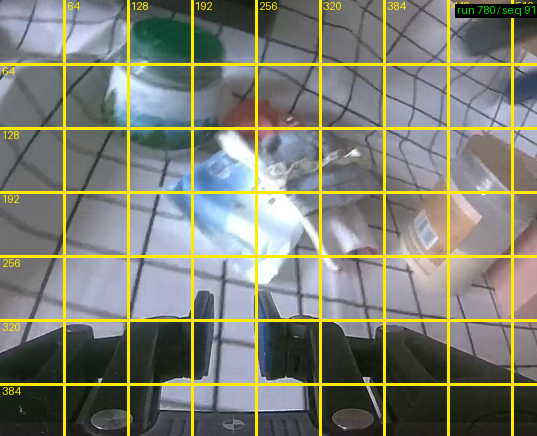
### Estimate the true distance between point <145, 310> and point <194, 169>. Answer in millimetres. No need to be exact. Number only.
103

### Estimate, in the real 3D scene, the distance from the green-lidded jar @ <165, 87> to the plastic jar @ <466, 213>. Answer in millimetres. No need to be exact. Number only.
209

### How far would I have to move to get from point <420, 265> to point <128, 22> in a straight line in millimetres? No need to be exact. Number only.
311

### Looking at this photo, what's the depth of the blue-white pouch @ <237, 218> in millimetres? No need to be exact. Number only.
246

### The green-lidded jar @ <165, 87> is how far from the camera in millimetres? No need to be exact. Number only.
233

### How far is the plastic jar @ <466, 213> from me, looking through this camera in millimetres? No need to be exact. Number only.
250

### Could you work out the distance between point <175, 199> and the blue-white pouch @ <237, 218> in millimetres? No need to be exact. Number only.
39

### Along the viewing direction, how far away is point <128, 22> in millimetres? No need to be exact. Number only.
311

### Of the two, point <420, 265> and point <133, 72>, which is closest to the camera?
point <133, 72>

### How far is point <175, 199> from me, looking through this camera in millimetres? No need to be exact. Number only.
238

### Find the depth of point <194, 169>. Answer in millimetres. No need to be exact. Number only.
262

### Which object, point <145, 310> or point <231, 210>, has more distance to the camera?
point <231, 210>

